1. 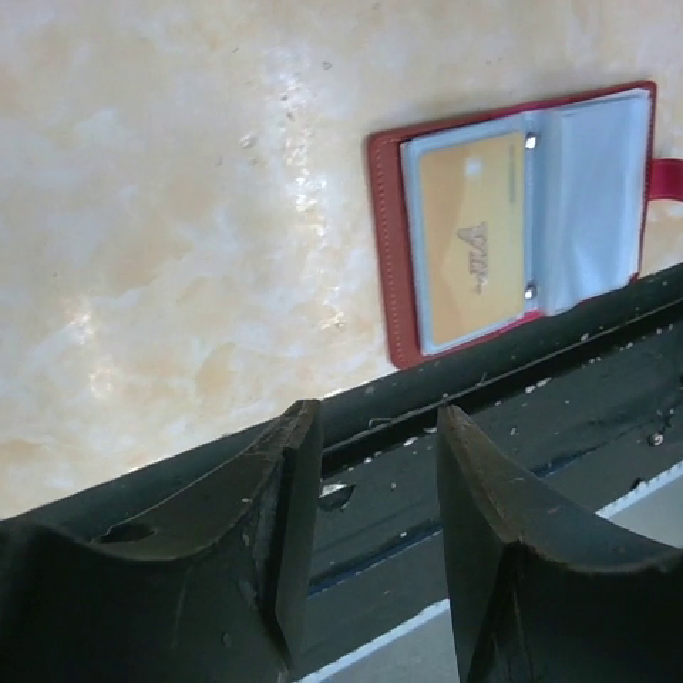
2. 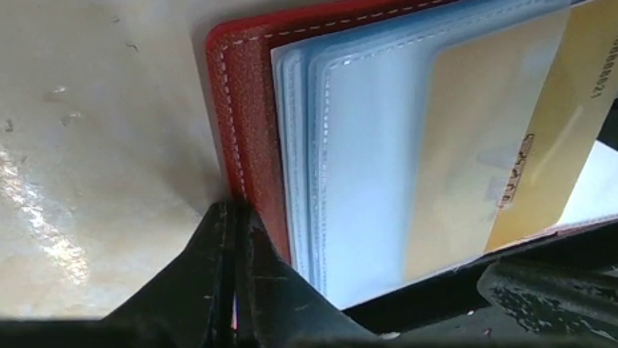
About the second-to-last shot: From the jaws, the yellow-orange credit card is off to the right as seen in the photo.
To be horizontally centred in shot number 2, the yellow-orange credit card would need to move left.
